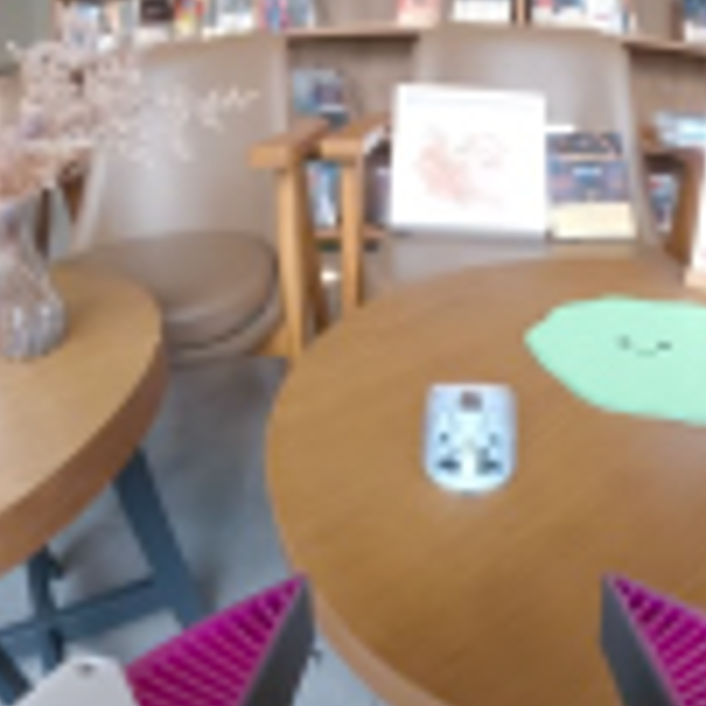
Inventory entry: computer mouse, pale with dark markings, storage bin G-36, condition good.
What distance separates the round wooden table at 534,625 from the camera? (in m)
0.269
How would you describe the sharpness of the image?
The image is rather blurry, and fine details such as the text on the books cannot be read.
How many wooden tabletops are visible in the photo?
Two tabletops
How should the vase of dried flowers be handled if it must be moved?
It should be held steadily by the body of the vase and kept upright, without brushing against the delicate stems.
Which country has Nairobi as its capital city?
Nairobi is the capital city of Kenya.
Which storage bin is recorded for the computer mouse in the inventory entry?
Bin G-36
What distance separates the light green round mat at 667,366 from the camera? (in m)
0.461
